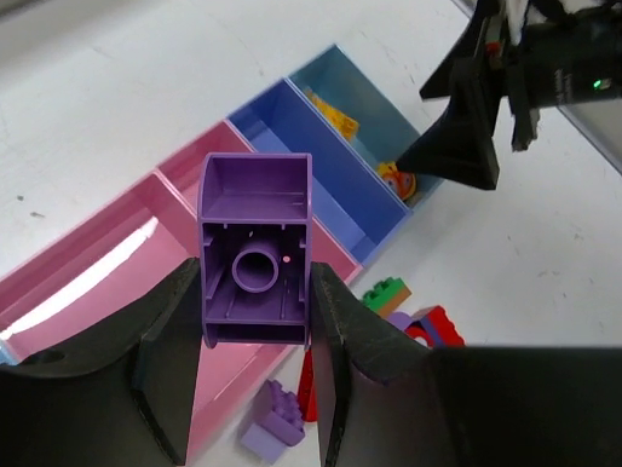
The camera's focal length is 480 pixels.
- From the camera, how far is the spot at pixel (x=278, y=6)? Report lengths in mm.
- Around 536 mm
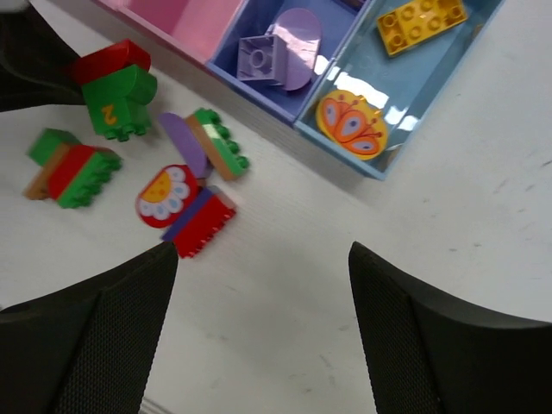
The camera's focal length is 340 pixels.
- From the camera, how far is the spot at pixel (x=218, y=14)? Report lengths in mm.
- Around 300 mm
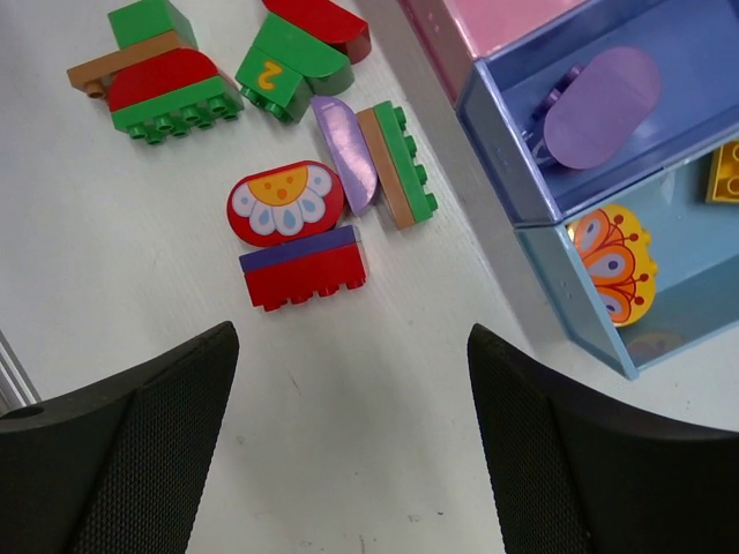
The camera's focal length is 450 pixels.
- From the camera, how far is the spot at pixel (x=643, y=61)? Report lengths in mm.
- Around 214 mm
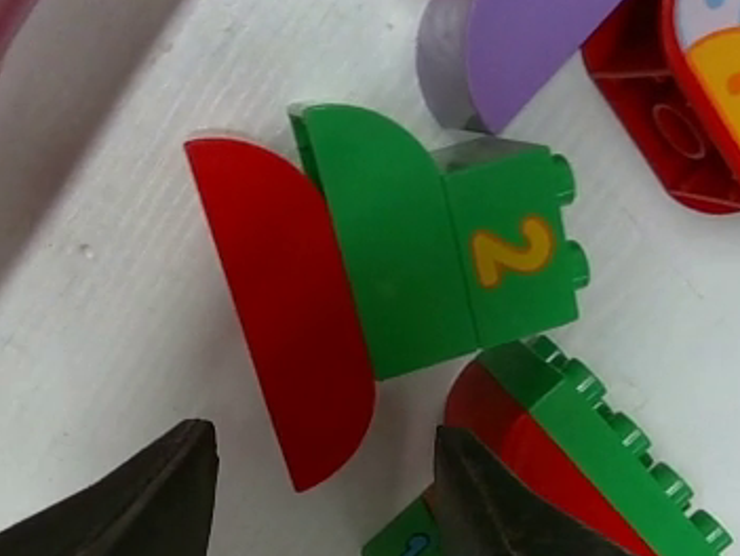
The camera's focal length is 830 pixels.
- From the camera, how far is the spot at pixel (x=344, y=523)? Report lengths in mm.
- Around 183 mm
